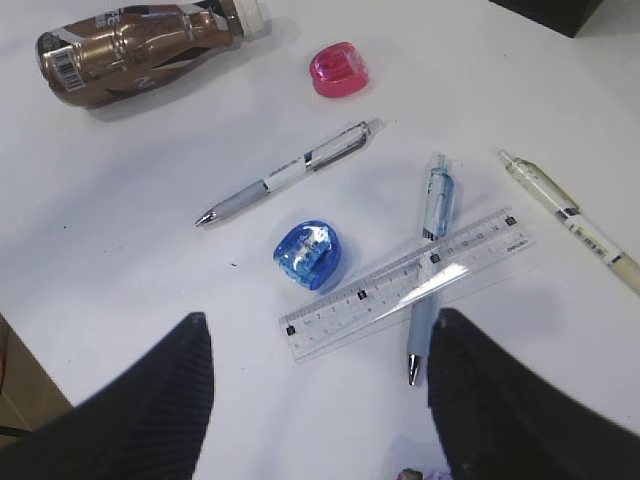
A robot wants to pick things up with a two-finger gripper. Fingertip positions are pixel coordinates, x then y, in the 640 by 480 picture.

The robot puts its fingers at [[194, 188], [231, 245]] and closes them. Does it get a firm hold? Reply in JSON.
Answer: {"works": false, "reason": "off_balance"}

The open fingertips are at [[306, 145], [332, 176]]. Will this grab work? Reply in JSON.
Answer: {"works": true}

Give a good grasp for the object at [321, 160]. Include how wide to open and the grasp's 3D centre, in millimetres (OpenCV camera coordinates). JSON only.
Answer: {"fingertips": [[274, 162], [295, 196]], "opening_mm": 33, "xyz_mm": [-26, -30, 347]}

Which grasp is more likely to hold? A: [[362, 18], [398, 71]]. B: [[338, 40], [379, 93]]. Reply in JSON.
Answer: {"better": "B", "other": "misses"}

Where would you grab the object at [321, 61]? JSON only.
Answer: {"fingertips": [[298, 84], [380, 65]]}

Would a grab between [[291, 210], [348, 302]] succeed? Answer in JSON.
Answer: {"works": true}

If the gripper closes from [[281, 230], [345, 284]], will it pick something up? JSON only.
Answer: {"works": true}

